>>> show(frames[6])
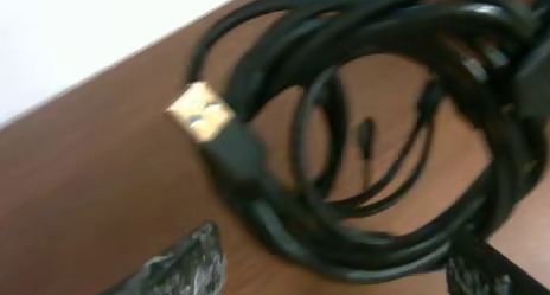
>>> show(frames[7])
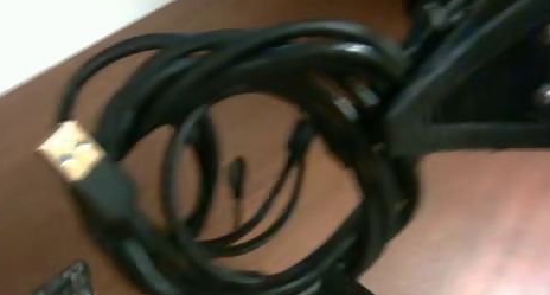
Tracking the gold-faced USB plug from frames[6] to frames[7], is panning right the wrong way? yes
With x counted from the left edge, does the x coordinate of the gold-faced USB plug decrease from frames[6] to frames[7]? yes
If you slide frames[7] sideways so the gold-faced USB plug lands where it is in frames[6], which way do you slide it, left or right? right
